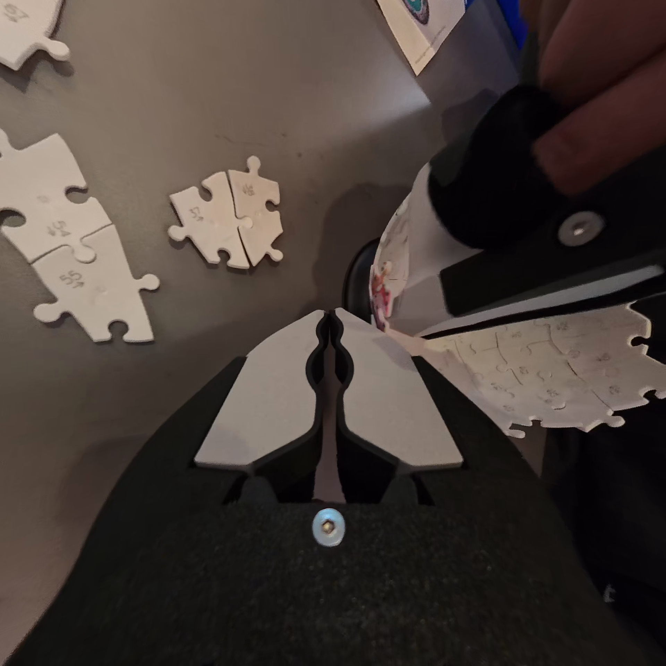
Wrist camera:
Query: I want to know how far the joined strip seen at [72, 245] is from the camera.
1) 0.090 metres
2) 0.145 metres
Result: 1) 0.090 metres
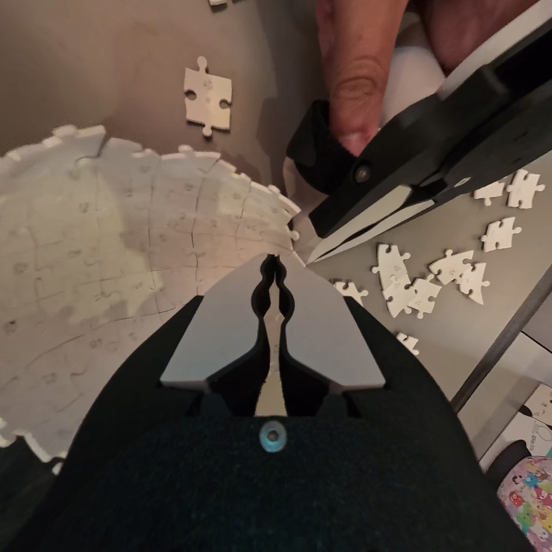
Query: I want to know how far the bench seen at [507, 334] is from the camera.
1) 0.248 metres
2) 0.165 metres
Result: 1) 0.248 metres
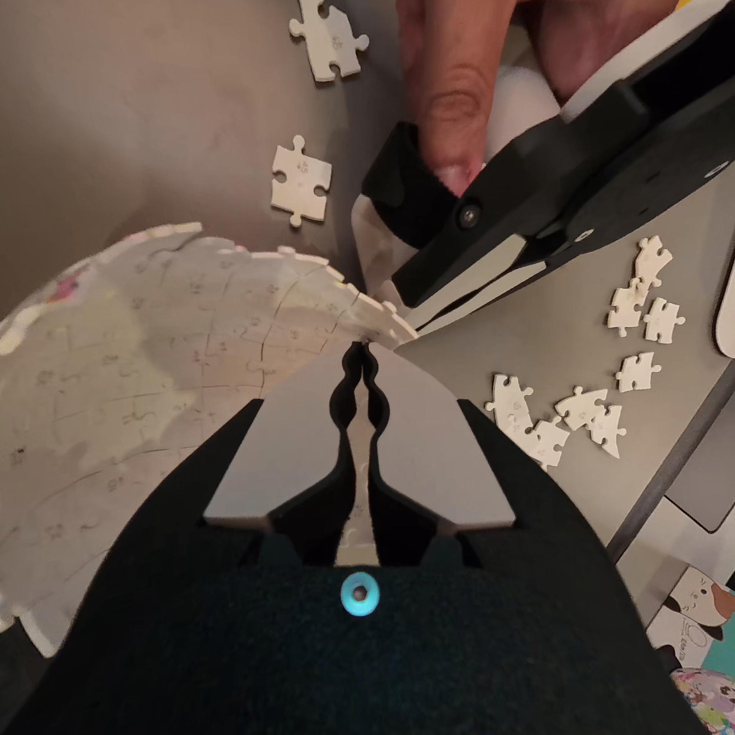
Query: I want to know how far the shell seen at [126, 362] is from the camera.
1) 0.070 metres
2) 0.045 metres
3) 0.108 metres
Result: 3) 0.108 metres
